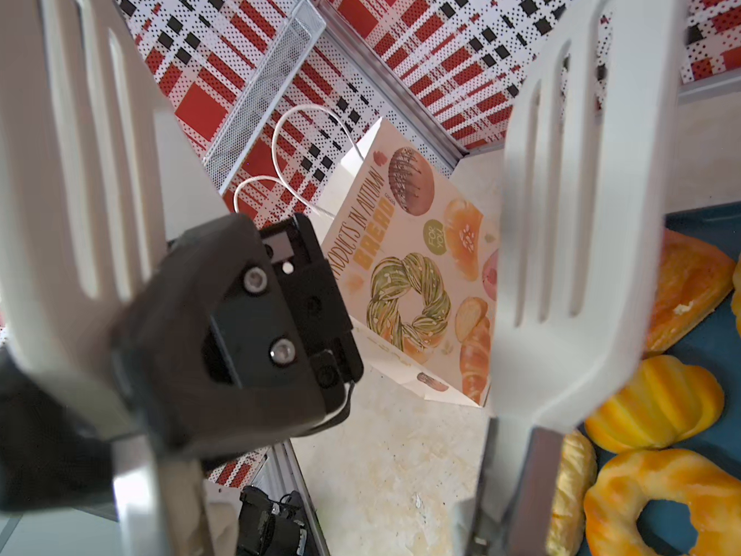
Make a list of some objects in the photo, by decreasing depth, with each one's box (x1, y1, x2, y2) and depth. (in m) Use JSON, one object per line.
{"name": "paper bakery bag", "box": [322, 121, 498, 406], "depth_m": 0.409}
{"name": "golden bread roll", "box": [645, 229, 735, 355], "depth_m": 0.305}
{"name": "golden bread roll", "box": [585, 356, 724, 453], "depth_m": 0.270}

